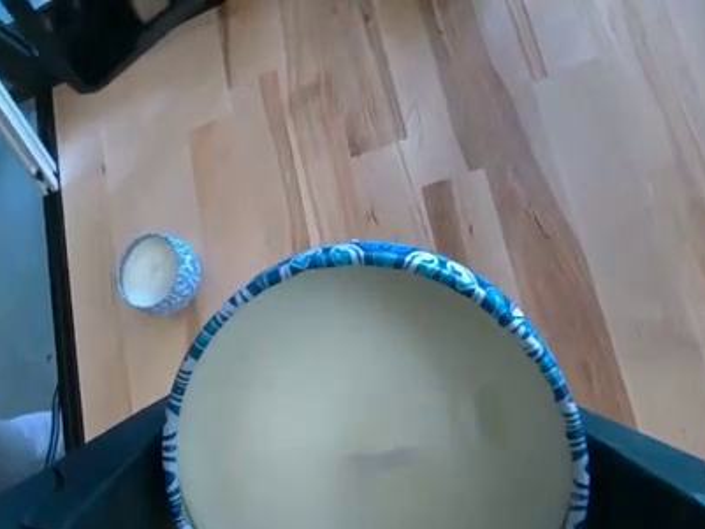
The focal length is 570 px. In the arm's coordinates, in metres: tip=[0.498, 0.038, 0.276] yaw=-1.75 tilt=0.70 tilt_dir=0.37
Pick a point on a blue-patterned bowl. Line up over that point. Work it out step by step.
Blue-patterned bowl: at (377, 436)
Where the gripper would land: (372, 414)
Error right in the image ≈ 0.007 m
Error up in the image ≈ -0.004 m
Image right, in the arm's axes = (cos(yaw), sin(yaw)) = (cos(-1.75), sin(-1.75)) = (-0.178, -0.984)
Image up, in the arm's axes = (-sin(yaw), cos(yaw)) = (0.984, -0.178)
Move = error right × image right + error up × image up = 0.007 × (-0.178, -0.984) + (-0.004) × (0.984, -0.178) = (-0.005, -0.006) m
Goal = tip + move = (0.498, 0.038) + (-0.005, -0.006) = (0.493, 0.032) m
Length of the move = √((-0.005)² + (-0.006)²) = 0.008 m
Lined up already (within 0.02 m)? 0.008 < 0.02, so yes
